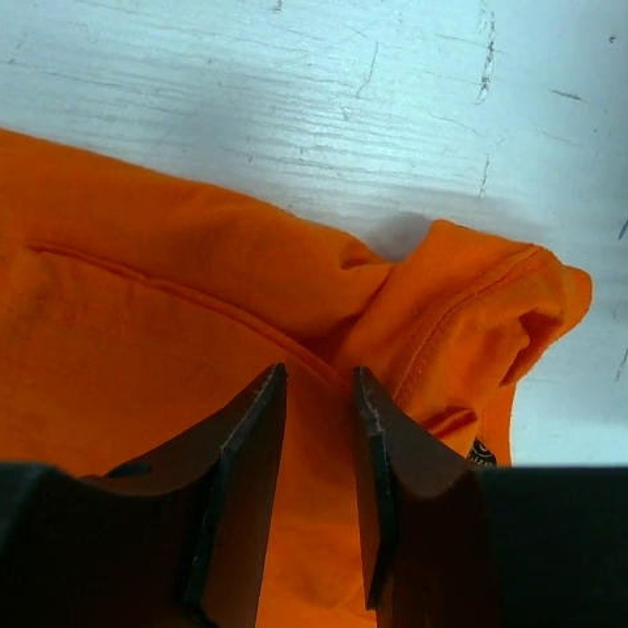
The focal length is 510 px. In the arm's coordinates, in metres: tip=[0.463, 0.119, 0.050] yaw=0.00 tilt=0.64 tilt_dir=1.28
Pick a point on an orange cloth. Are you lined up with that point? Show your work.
Orange cloth: pixel (107, 297)
Going straight down, the gripper lands at: (311, 364)
Gap right in the image ≈ -0.060 m
Gap up in the image ≈ 0.022 m
Image right, in the arm's axes = (cos(yaw), sin(yaw)) = (cos(0.00), sin(0.00)) = (1.000, 0.000)
Image up, in the arm's axes = (-sin(yaw), cos(yaw)) = (0.000, 1.000)
Move = gap right * image right + gap up * image up = -0.060 * (1.000, 0.000) + 0.022 * (0.000, 1.000) = (-0.060, 0.022) m
Goal = tip + move = (0.463, 0.119) + (-0.060, 0.022) = (0.403, 0.141) m
Length of the move = sqrt((-0.060)^2 + 0.022^2) = 0.064 m
Lined up (within 0.02 m)? 0.064 >= 0.02, so no
